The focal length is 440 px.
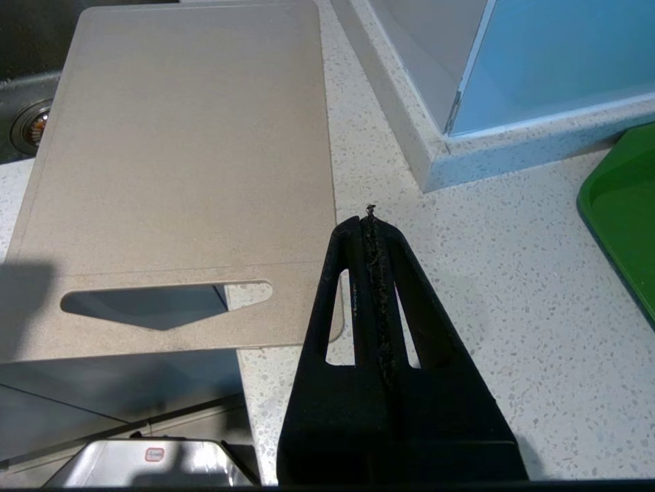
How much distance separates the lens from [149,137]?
36.5cm

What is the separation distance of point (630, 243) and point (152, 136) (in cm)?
38.3

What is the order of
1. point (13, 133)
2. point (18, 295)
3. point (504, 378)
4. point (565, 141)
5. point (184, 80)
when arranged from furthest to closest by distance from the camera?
point (13, 133) → point (184, 80) → point (565, 141) → point (18, 295) → point (504, 378)

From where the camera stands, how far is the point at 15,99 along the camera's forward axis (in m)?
0.691

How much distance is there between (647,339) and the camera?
29.2 centimetres

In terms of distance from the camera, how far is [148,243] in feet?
1.055

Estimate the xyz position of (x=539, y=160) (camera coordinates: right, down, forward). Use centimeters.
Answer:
(16.9, -6.8, 35.0)

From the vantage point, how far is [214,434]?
0.995m

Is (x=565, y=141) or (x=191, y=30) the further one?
(x=191, y=30)

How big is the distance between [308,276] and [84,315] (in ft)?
0.534

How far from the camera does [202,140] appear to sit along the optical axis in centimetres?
36.1

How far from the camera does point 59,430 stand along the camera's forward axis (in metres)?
0.833

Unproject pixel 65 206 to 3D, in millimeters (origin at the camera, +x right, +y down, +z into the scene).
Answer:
(-203, -30, 337)

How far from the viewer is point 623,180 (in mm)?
343

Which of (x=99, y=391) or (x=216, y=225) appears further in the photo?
(x=99, y=391)

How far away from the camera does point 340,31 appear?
1.377 ft

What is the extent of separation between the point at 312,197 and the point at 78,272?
0.178 m

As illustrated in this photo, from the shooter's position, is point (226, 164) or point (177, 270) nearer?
point (177, 270)

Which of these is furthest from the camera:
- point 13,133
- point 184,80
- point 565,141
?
point 13,133

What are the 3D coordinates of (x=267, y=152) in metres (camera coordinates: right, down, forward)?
(-0.048, -0.076, 0.355)

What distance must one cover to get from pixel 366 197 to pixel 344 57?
15.1 cm

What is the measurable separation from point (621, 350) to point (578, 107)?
0.586 ft

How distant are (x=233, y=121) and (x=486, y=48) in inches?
8.14
